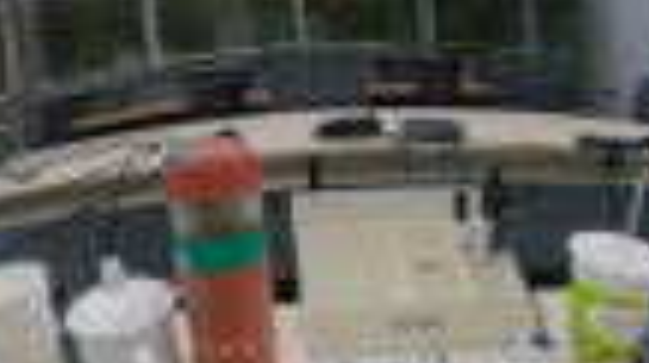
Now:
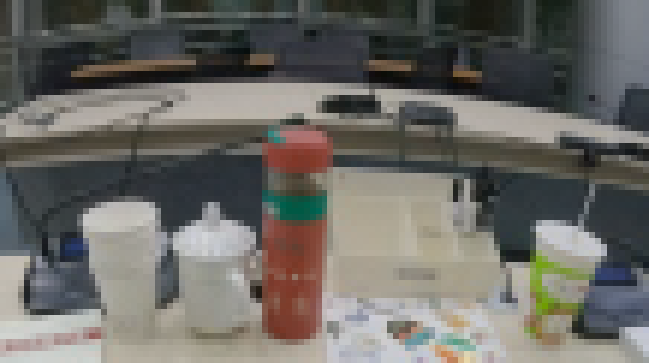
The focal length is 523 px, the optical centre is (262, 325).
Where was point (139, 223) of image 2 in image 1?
[23, 292]
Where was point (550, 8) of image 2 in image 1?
[552, 17]
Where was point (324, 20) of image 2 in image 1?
[328, 50]
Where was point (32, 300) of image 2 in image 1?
out of view
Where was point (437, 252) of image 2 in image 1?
[441, 290]
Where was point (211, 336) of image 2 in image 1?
out of view
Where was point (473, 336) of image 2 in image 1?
out of view
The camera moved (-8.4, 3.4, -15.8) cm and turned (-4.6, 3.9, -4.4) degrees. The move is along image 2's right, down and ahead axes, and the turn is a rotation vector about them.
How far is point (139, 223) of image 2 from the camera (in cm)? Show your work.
Same point in image 1: (23, 292)
Lens distortion: too large to triangulate
Depth ≈ 50.6 cm
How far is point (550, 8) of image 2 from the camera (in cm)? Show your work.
Same point in image 1: (552, 17)
Lens distortion: too large to triangulate
Depth ≈ 424.3 cm
